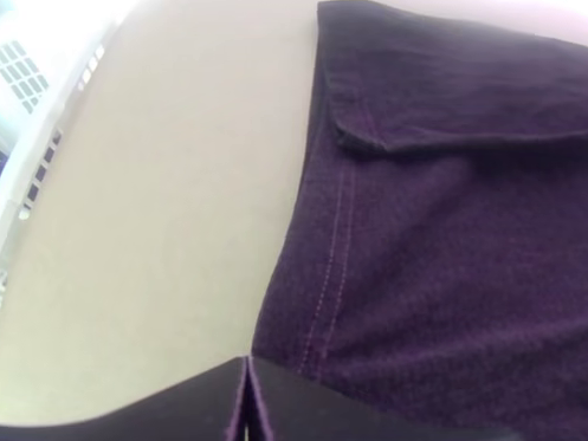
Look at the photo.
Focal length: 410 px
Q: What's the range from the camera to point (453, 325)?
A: approx. 0.220 meters
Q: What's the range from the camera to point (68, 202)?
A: approx. 0.276 meters
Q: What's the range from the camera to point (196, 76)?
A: approx. 0.330 meters
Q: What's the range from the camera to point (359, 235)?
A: approx. 0.239 meters
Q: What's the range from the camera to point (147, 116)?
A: approx. 0.311 meters
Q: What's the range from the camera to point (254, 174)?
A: approx. 0.276 meters
